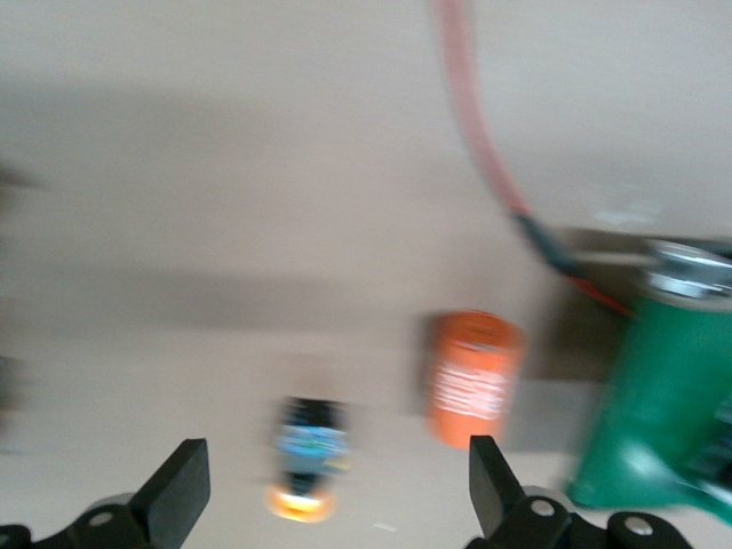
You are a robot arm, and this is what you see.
* **end effector tip to the orange can distance (cm):** 12.1
